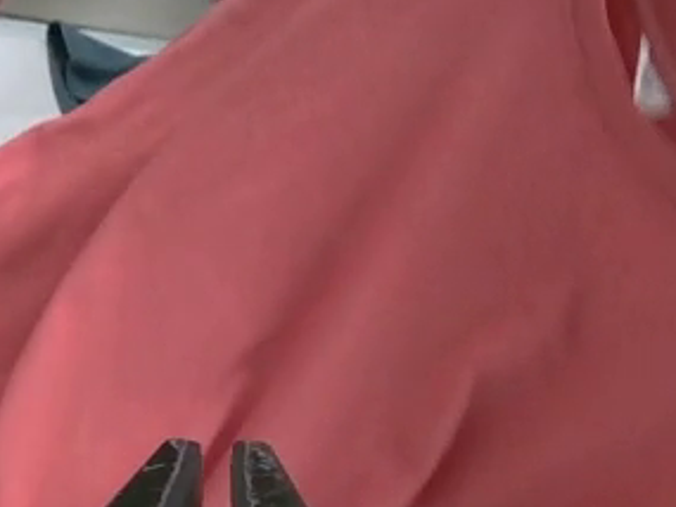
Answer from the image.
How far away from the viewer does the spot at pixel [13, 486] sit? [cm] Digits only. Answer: 44.7
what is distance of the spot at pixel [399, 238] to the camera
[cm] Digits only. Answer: 47.7
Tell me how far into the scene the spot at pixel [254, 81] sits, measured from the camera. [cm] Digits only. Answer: 47.8
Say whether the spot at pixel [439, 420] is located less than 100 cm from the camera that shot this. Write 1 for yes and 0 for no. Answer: 1
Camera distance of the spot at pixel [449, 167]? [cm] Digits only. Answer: 46.9
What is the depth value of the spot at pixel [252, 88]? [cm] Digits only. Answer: 47.7
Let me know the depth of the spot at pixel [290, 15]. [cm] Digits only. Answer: 48.5
